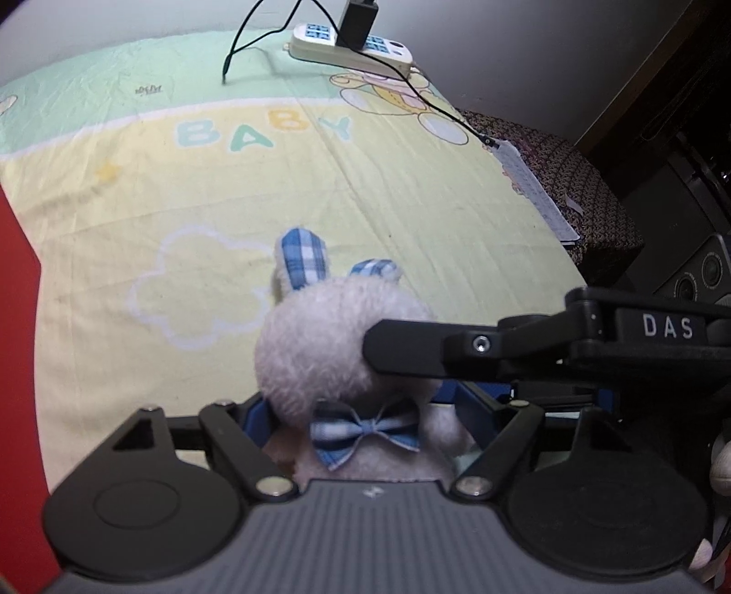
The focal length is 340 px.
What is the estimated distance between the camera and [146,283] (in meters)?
0.157

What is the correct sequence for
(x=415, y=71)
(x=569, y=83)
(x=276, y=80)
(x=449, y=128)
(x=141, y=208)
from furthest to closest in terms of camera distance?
(x=569, y=83)
(x=415, y=71)
(x=449, y=128)
(x=276, y=80)
(x=141, y=208)

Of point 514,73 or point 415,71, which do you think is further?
point 514,73

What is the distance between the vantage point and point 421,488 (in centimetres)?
6.1

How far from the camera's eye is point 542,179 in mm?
679

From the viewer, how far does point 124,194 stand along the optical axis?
17.5 cm

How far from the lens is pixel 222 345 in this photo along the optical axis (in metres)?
0.159

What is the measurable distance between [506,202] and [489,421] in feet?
0.895

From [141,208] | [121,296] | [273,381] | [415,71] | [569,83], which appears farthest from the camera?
[569,83]

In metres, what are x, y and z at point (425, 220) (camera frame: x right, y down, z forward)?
(0.038, -0.064, 0.256)

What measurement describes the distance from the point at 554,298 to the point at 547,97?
0.829 meters

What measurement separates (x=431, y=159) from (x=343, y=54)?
200 mm

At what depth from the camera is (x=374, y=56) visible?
34.9 cm

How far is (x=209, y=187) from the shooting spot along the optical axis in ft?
0.662

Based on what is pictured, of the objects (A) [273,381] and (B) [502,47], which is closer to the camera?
(A) [273,381]

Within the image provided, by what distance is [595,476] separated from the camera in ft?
0.179

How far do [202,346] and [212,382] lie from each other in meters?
0.020

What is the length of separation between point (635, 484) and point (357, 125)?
0.331 m

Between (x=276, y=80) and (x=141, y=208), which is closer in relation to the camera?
(x=141, y=208)

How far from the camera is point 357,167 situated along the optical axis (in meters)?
0.262

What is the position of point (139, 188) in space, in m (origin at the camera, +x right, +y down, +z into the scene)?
(-0.162, -0.078, 0.182)

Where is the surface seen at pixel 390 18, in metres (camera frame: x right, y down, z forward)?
(0.024, -0.497, 0.437)
